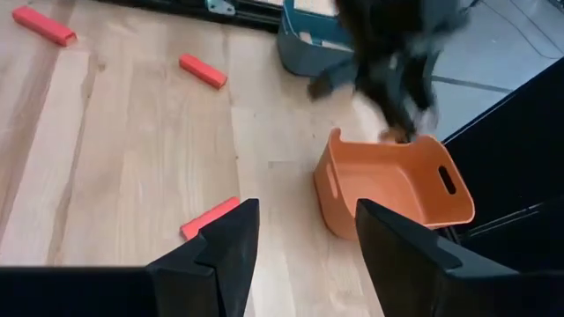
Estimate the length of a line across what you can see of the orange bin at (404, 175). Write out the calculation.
Actual size ≈ 21.2 cm
Edge pixels: (316, 188), (456, 168)
Size in pixels = √((456 − 316)² + (188 − 168)²) = 141 px
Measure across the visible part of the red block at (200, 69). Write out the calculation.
Actual size ≈ 8.0 cm
Edge pixels: (180, 57), (224, 83)
Size in pixels = √((224 − 180)² + (83 − 57)²) = 51 px
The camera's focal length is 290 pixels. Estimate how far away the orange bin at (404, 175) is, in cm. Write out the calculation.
Depth = focal length × actual size ÷ size in pixels = 290 × 21.2 ÷ 141 = 43.6 cm
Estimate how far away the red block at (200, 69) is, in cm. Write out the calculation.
Depth = focal length × actual size ÷ size in pixels = 290 × 8.0 ÷ 51 = 45.5 cm
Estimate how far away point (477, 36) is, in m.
3.245
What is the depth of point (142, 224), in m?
0.314
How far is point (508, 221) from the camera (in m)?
1.225
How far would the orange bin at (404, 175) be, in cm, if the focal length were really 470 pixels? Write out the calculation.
Depth = focal length × actual size ÷ size in pixels = 470 × 21.2 ÷ 141 = 70.7 cm
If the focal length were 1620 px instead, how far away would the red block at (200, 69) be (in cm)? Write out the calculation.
Depth = focal length × actual size ÷ size in pixels = 1620 × 8.0 ÷ 51 = 254.1 cm
